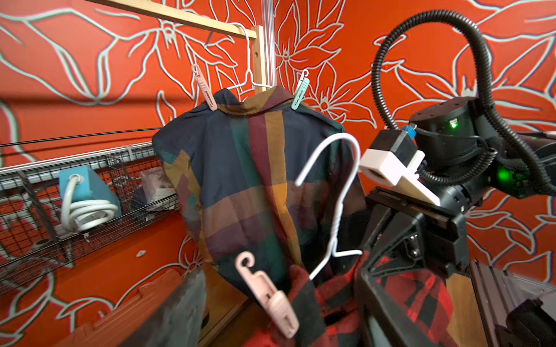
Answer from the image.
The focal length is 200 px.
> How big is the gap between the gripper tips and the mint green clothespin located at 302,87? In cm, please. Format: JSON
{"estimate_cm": 34.5}
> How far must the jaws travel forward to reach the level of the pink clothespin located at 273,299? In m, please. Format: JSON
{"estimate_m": 0.023}
